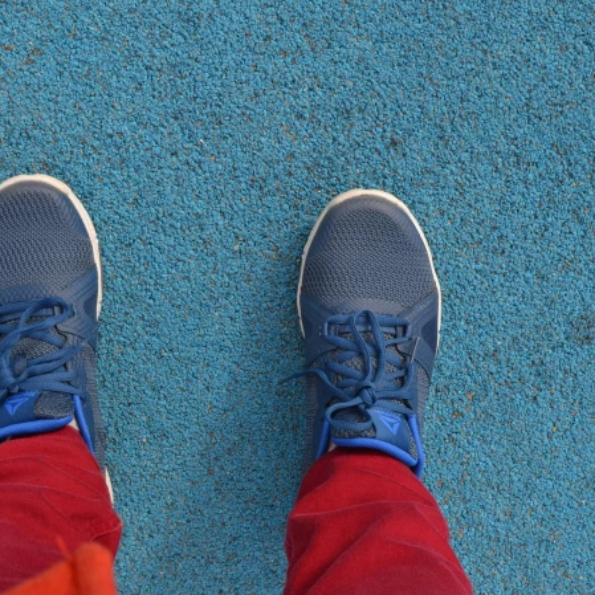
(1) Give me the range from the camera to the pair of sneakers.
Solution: 58.5 cm
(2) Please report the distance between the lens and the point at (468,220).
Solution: 59.3 cm
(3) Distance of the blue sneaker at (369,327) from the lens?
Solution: 59.2 cm
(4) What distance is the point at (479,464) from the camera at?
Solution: 60.6 cm
